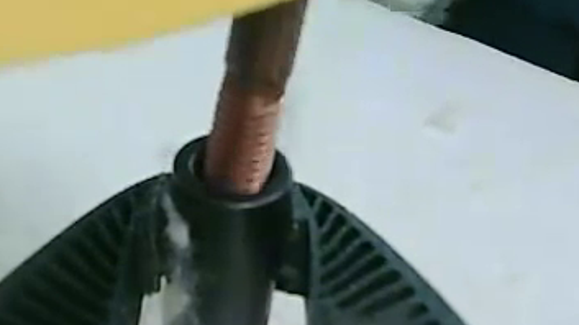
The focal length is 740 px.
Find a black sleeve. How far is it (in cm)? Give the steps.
Position in the image: (227, 263)
Opposite edges: (160, 241), (282, 266)
Size in pixels = √((282 − 160)² + (266 − 241)²) = 125 px
Real size ≈ 2.1 cm
Depth = focal length × real size ÷ size in pixels = 740 × 2.1 ÷ 125 = 12.4 cm
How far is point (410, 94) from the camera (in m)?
0.397
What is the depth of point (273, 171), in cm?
11.9
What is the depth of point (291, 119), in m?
0.364
